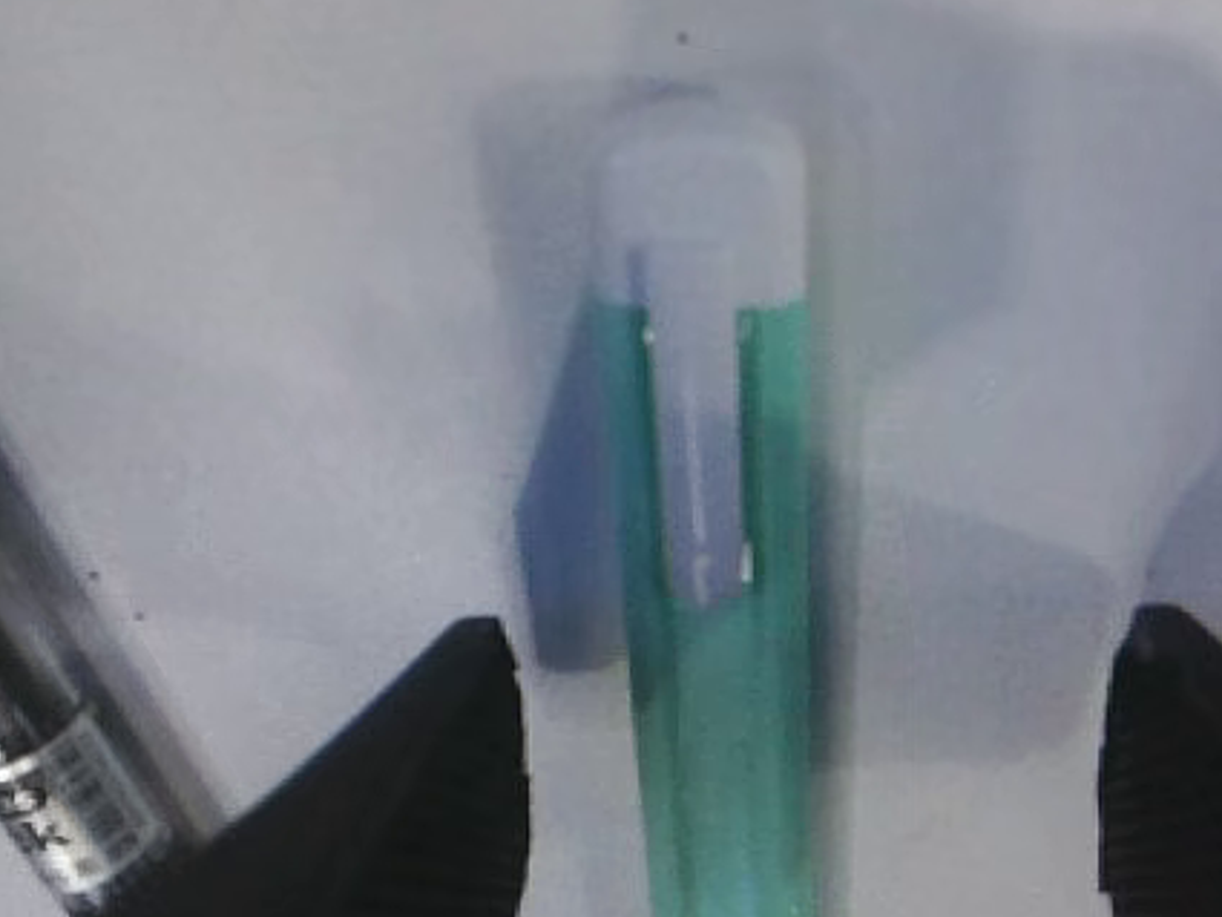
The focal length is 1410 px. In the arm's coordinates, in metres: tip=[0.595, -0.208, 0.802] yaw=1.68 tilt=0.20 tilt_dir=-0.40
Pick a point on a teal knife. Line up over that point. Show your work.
Teal knife: pixel (720, 763)
Going straight down, the gripper lands at: (801, 655)
Error right in the image ≈ -0.007 m
Error up in the image ≈ -0.007 m
Image right, in the arm's axes = (cos(yaw), sin(yaw)) = (cos(1.68), sin(1.68)) = (-0.109, 0.994)
Image up, in the arm's axes = (-sin(yaw), cos(yaw)) = (-0.994, -0.109)
Move = error right · image right + error up · image up = -0.007 · (-0.109, 0.994) + (-0.007) · (-0.994, -0.109) = (0.008, -0.006) m
Target = tip + move = (0.595, -0.208) + (0.008, -0.006) = (0.603, -0.214) m
Distance to move = √(0.008² + (-0.006)²) = 0.010 m
Lined up already (within 0.02 m)? 0.010 < 0.02, so yes
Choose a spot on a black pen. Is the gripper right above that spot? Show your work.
Black pen: pixel (7, 676)
Going straight down, the gripper lands at: (801, 655)
Error right in the image ≈ -0.069 m
Error up in the image ≈ -0.005 m
Image right, in the arm's axes = (cos(yaw), sin(yaw)) = (cos(1.68), sin(1.68)) = (-0.109, 0.994)
Image up, in the arm's axes = (-sin(yaw), cos(yaw)) = (-0.994, -0.109)
Move = error right · image right + error up · image up = -0.069 · (-0.109, 0.994) + (-0.005) · (-0.994, -0.109) = (0.012, -0.068) m
Target = tip + move = (0.595, -0.208) + (0.012, -0.068) = (0.607, -0.276) m
Distance to move = √(0.012² + (-0.068)²) = 0.069 m
Lined up (within 0.02 m)? 0.069 ≥ 0.02, so no
